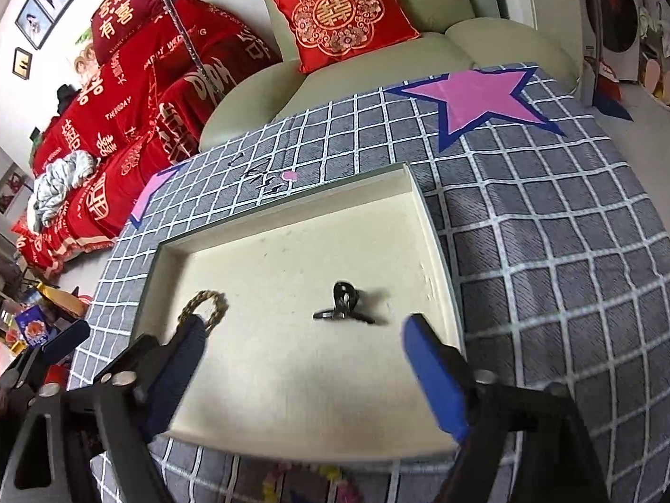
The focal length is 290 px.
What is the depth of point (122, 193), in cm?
116.5
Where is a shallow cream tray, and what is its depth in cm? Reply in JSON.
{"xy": [283, 385], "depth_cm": 19.7}
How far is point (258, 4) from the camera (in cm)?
117.6
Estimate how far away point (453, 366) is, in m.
0.075
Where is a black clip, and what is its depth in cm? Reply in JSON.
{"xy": [344, 293], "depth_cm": 20.7}
